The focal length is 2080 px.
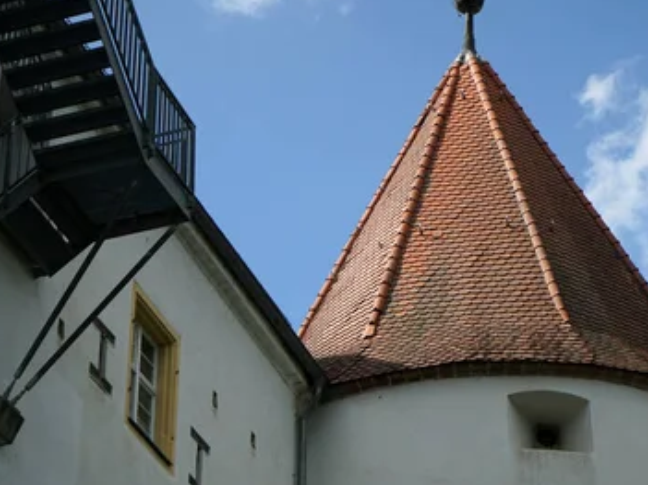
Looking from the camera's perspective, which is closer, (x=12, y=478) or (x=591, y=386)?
(x=12, y=478)

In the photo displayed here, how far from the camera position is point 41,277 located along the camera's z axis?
16506mm

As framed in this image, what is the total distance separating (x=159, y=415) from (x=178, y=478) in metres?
0.60

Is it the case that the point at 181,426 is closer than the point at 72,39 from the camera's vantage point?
No

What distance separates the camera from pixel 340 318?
23978 mm

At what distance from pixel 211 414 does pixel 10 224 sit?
14.3 feet

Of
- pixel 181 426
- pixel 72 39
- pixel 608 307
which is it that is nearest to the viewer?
pixel 72 39

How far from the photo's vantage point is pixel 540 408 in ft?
72.3

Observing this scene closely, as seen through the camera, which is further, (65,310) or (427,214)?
(427,214)

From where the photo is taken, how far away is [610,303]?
2363cm

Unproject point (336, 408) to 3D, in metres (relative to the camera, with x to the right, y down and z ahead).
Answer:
(0.14, 1.78, 22.30)

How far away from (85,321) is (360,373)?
20.9 ft

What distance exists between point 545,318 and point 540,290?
21.2 inches

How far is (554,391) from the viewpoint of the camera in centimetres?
2178

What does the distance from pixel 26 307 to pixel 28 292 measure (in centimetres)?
16

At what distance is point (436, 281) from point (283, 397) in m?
2.76

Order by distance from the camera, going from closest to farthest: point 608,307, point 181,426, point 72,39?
1. point 72,39
2. point 181,426
3. point 608,307

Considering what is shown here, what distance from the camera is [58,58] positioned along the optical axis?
601 inches

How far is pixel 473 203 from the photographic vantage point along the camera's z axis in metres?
24.7

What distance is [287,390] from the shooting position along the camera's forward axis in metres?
21.9

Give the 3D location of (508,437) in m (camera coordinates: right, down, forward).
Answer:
(1.91, 2.03, 21.59)

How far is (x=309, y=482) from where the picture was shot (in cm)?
2184

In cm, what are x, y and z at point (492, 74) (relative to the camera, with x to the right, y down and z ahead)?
(223, -223, 2756)
